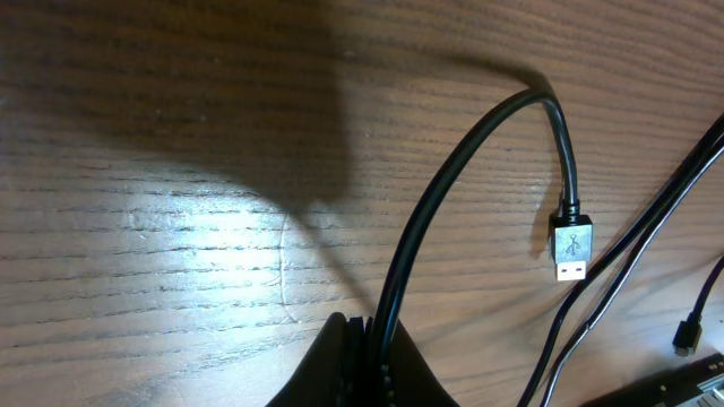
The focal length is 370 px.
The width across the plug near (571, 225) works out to 2cm.
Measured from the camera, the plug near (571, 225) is 15cm away.
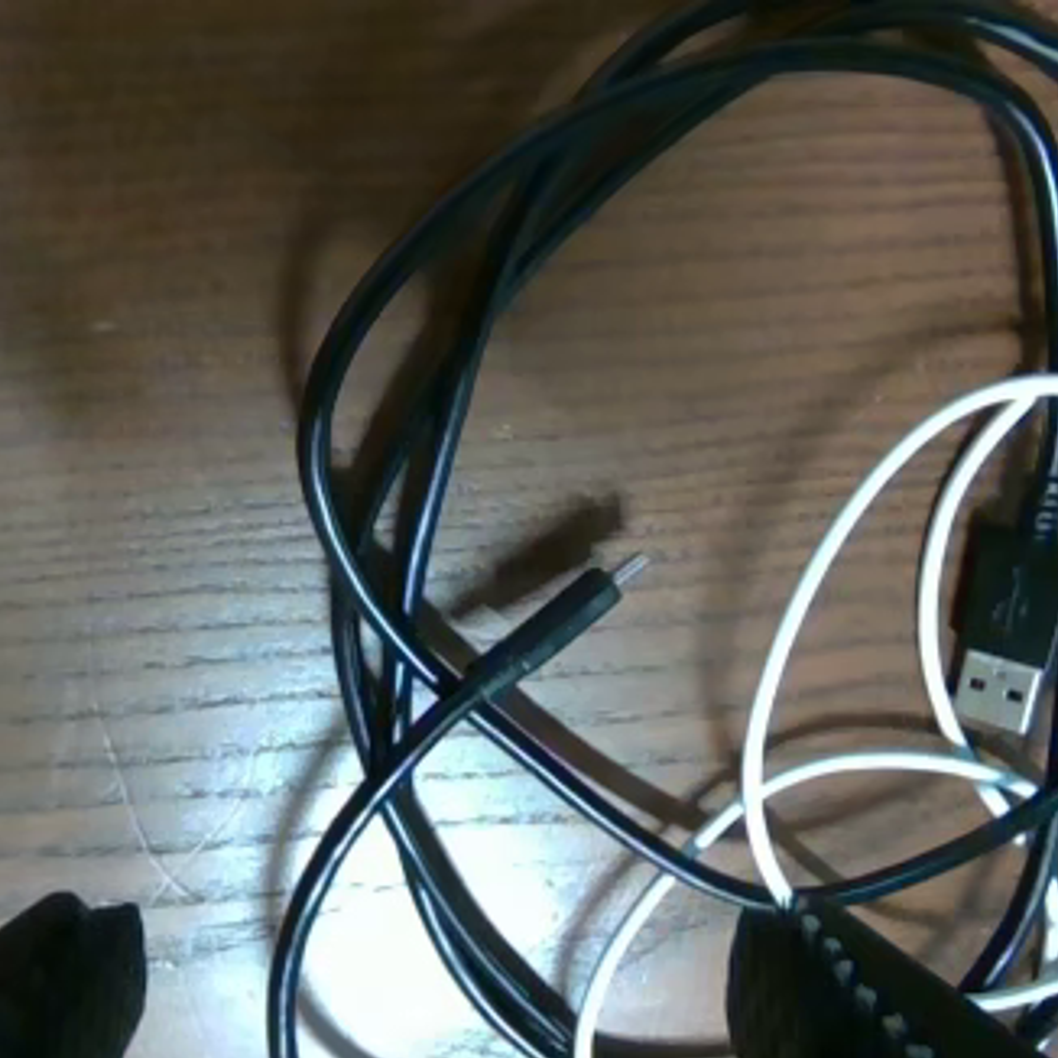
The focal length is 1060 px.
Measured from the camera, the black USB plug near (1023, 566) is 17cm away.
